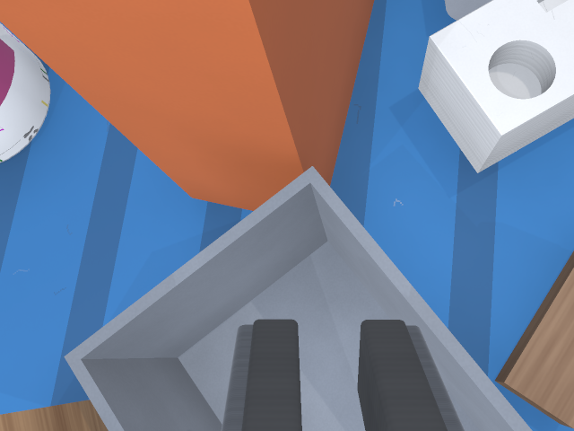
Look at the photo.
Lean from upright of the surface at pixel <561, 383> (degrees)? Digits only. 90
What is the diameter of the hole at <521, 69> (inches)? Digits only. 1.0
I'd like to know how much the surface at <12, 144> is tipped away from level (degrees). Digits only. 90
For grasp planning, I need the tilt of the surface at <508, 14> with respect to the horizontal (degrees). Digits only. 0
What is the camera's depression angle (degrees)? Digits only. 74
